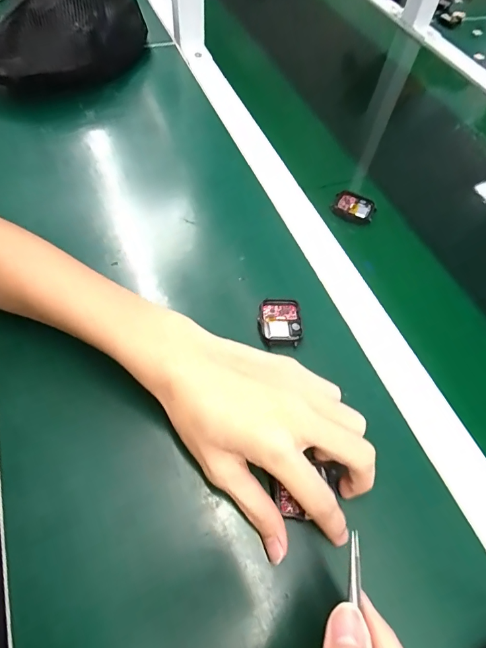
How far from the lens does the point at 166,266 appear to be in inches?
27.05

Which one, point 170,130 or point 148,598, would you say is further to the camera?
point 170,130

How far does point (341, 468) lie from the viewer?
0.269 m

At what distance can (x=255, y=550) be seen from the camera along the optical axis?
9.92 inches

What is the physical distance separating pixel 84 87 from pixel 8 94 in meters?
0.095

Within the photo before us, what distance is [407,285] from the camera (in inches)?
41.76

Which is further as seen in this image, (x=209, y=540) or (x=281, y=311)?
(x=281, y=311)

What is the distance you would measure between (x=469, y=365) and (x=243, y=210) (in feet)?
2.254

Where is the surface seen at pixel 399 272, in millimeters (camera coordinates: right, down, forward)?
(441, -145, 1066)

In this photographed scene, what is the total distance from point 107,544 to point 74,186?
355 mm

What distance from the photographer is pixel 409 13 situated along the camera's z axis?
0.691 meters

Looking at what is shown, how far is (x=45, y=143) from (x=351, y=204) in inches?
14.84

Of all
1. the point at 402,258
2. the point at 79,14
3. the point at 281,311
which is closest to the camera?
the point at 281,311

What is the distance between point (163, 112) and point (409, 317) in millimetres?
851

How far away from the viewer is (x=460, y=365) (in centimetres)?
94.4

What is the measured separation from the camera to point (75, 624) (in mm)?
235

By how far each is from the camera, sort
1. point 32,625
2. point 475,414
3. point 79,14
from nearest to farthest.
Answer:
point 32,625 < point 79,14 < point 475,414

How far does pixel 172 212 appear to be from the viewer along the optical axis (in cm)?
62.6

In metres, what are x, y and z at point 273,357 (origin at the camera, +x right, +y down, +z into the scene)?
(0.022, 0.024, 0.269)

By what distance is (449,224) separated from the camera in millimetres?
1297

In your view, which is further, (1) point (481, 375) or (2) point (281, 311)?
(1) point (481, 375)

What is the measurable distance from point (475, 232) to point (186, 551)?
4.461ft

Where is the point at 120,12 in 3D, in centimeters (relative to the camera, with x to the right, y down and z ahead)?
(-17.7, -44.9, 54.3)
